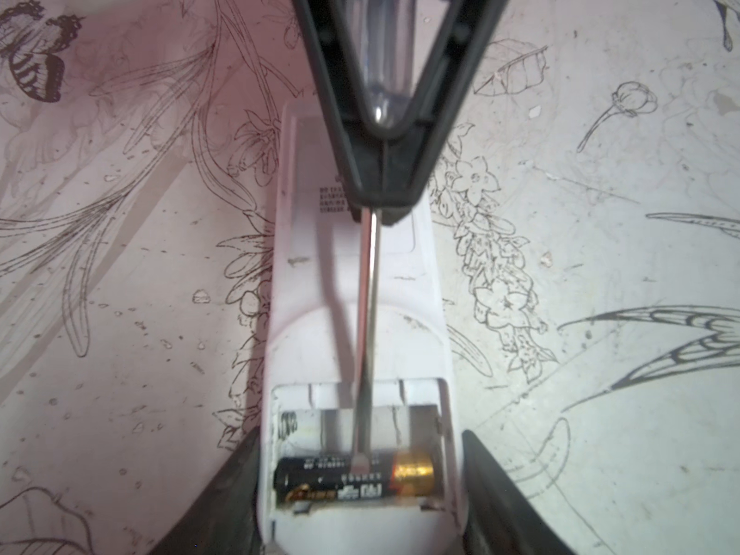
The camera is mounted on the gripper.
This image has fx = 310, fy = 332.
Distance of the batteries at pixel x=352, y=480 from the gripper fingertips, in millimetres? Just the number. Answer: 11
